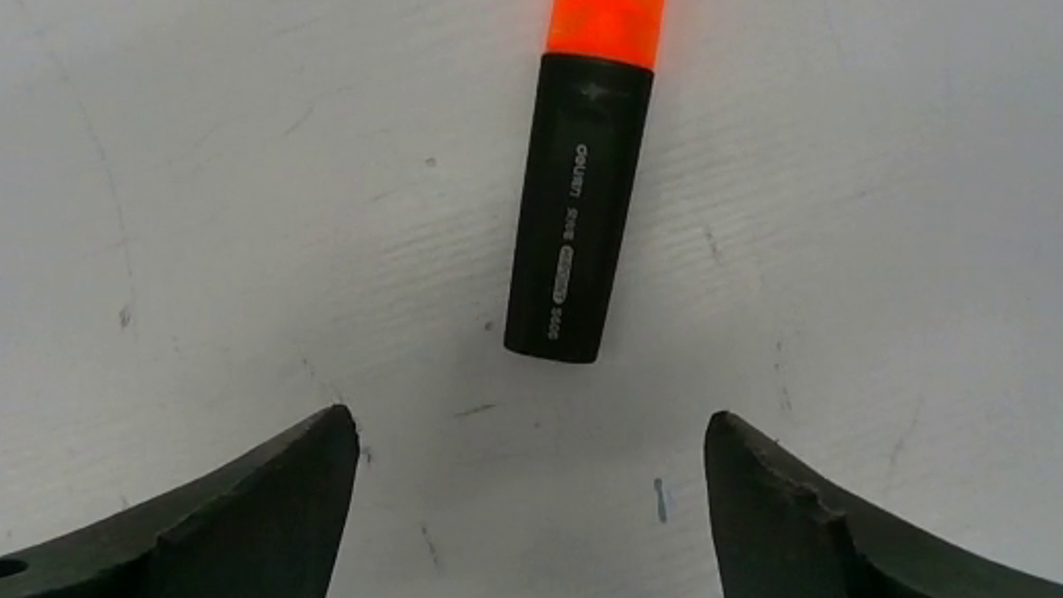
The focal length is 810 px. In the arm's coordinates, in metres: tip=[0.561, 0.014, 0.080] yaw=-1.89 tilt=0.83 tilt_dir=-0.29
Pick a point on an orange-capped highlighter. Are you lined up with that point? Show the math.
Orange-capped highlighter: at (576, 167)
Where the gripper would land if lowered straight down: (547, 392)
Error right in the picture ≈ 0.007 m
Error up in the picture ≈ 0.056 m
Picture right, in the arm's axes = (cos(yaw), sin(yaw)) = (cos(-1.89), sin(-1.89)) = (-0.314, -0.949)
Picture up, in the arm's axes = (-sin(yaw), cos(yaw)) = (0.949, -0.314)
Move = error right × picture right + error up × picture up = 0.007 × (-0.314, -0.949) + 0.056 × (0.949, -0.314) = (0.051, -0.024) m
Target = tip + move = (0.561, 0.014) + (0.051, -0.024) = (0.612, -0.010) m
Length of the move = √(0.051² + (-0.024)²) = 0.056 m
Lined up (within 0.02 m)? 0.056 ≥ 0.02, so no
